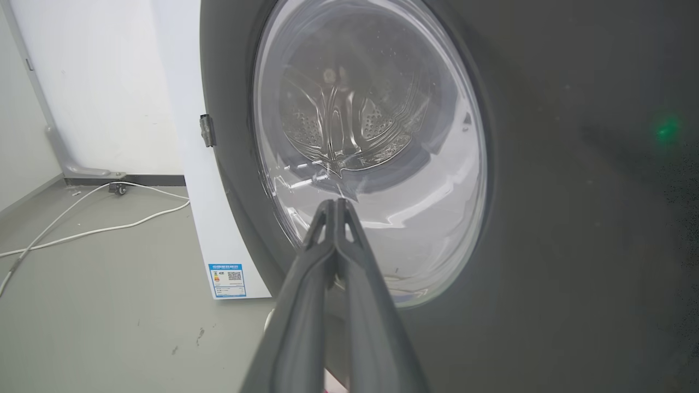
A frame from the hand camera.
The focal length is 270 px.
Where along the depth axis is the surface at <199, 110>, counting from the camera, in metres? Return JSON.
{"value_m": 0.404}
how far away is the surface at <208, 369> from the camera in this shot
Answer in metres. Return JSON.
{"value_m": 0.519}
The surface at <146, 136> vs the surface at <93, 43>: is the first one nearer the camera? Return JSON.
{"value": false}
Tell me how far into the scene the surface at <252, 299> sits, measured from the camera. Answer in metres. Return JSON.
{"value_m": 0.663}
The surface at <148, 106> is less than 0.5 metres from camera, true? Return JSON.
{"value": false}
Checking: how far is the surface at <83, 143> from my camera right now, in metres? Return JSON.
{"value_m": 0.956}
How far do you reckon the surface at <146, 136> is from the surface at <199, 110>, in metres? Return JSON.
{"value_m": 0.775}
